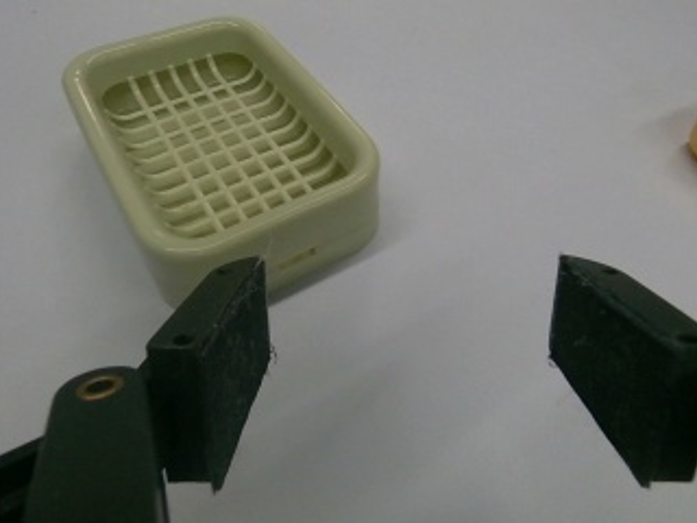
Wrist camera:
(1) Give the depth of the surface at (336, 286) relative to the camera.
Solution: That's 16.8 centimeters.
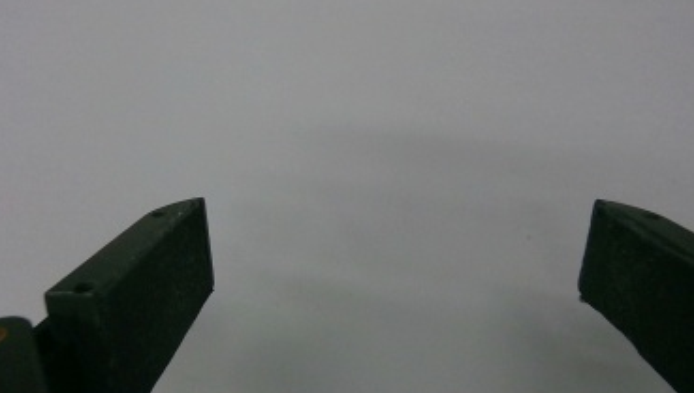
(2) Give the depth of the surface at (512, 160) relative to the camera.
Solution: That's 15.3 centimeters.
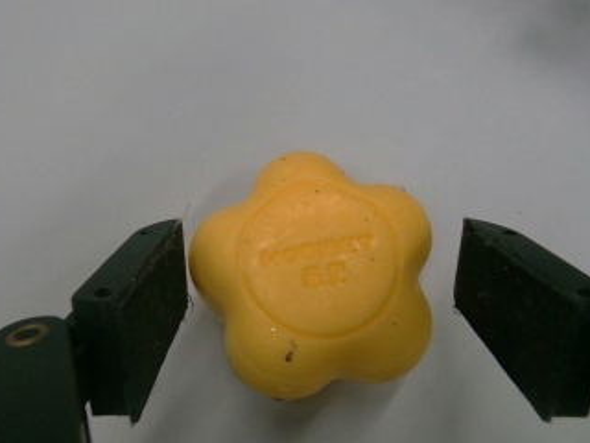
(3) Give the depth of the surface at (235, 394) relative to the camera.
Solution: That's 11.6 centimeters.
